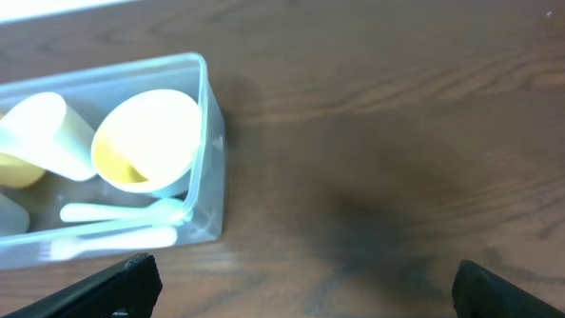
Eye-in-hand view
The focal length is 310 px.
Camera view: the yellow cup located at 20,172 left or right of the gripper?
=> left
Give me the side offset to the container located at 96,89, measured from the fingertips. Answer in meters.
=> left by 0.226 meters
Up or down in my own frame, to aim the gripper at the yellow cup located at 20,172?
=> down
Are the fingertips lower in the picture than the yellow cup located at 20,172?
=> yes
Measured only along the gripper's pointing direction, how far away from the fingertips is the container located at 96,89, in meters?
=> 0.268 meters
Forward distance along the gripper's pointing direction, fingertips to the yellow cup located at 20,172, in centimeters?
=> 25.0 centimeters
